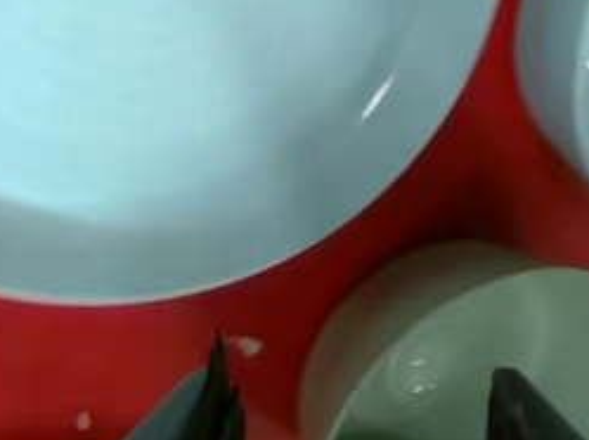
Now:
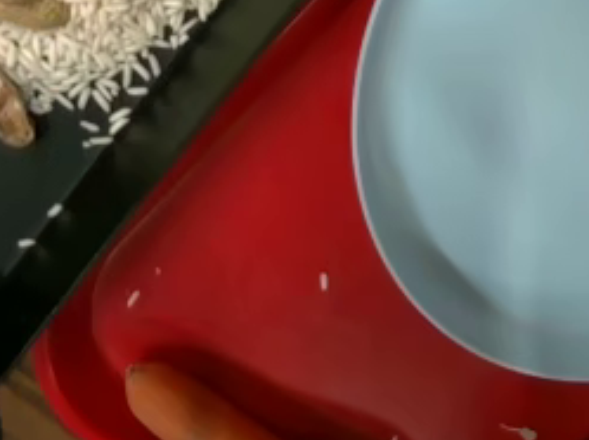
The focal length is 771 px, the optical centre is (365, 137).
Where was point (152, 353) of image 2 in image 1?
out of view
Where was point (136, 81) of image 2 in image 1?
out of view
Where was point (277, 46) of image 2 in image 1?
out of view
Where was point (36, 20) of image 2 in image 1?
out of view
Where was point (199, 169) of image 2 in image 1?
out of view
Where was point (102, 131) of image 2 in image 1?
out of view
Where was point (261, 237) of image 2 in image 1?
out of view
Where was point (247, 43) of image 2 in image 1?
out of view
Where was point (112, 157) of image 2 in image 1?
out of view
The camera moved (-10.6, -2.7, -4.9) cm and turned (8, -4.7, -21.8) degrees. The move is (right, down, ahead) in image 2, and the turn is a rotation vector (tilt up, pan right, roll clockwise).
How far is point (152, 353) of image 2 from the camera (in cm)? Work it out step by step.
Match in image 1: out of view, so can't triangulate
Estimated depth ≈ 23.8 cm
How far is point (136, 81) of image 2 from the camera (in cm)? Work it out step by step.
Match in image 1: out of view, so can't triangulate
Estimated depth ≈ 21.1 cm
